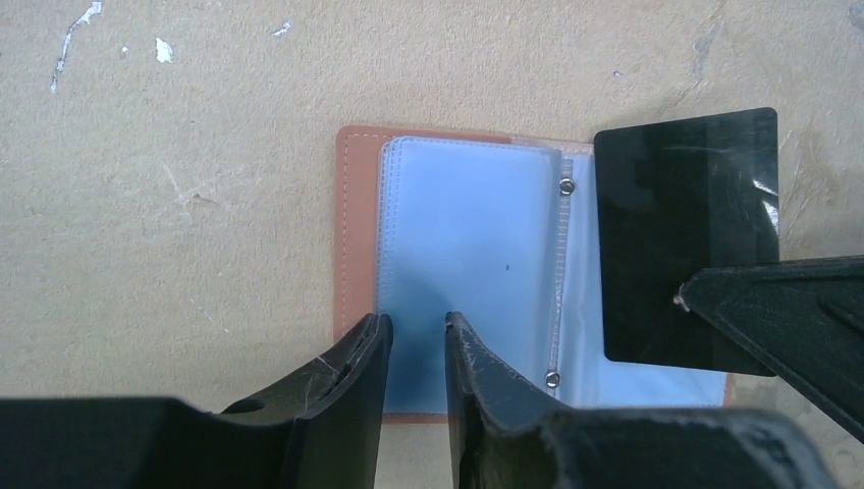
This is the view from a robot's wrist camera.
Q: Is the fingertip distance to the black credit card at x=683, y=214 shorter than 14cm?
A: yes
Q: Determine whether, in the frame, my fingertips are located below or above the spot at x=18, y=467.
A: The fingertips appear above the spot at x=18, y=467 in the frame.
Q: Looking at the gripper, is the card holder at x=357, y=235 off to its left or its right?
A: From what I can see, left.
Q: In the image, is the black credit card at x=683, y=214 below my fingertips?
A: No.
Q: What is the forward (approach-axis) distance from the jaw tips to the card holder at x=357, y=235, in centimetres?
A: Close to 2.3cm.
